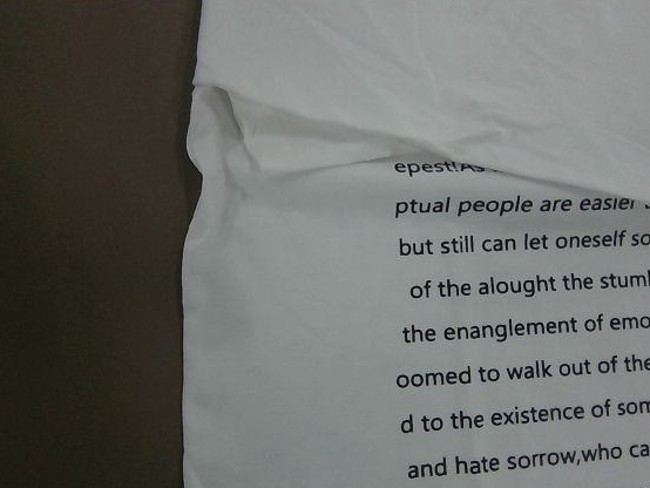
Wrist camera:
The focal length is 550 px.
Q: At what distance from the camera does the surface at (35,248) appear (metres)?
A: It's about 0.263 m away.
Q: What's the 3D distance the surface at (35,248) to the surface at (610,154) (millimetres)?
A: Just about 305 mm.
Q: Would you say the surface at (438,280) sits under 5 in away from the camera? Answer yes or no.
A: no
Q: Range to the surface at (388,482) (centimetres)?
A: About 27.3 cm from the camera.
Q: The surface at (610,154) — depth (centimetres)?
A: 30.2 cm from the camera.
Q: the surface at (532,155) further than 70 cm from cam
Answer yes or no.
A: no
